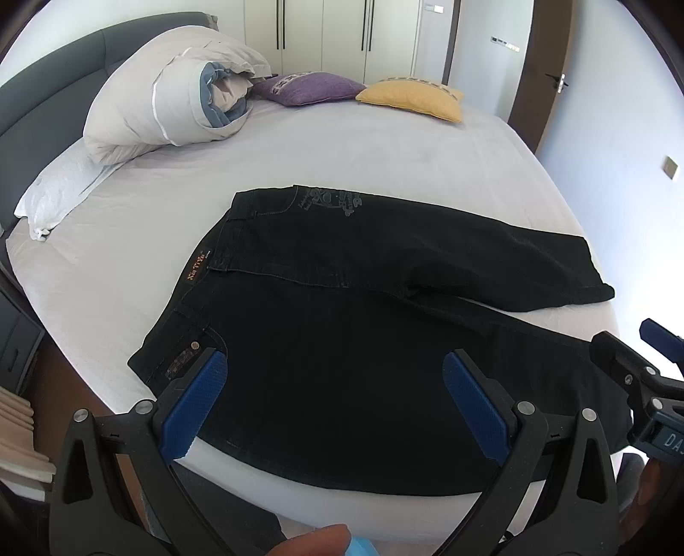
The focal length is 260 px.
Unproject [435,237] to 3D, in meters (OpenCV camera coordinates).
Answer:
(0.163, -0.066, 0.416)

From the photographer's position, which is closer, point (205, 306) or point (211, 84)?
point (205, 306)

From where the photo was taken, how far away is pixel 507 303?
351 millimetres

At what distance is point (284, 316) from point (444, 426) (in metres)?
0.234

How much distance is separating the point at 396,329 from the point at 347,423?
12.9cm

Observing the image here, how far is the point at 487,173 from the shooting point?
0.666 meters

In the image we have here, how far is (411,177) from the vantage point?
0.597 meters

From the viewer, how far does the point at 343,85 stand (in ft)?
3.063

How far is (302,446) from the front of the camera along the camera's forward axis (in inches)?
9.27

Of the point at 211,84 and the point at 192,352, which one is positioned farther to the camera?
the point at 211,84

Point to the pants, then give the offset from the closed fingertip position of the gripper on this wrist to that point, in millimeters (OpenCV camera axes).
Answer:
(342, 325), offset (7, 24, 191)

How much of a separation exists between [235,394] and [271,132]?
30.59 inches

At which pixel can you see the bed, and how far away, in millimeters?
[364,154], 660 millimeters

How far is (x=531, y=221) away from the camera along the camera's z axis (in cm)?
52.6

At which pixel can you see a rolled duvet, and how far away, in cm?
(171, 103), 56.5 cm

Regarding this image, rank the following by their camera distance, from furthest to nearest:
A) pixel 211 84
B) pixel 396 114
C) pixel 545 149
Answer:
1. pixel 545 149
2. pixel 396 114
3. pixel 211 84

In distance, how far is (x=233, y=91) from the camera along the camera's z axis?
0.674 meters

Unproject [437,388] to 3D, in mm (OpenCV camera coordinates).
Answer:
(116, 129, 276)

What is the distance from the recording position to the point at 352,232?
41.7 cm

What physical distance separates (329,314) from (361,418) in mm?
132
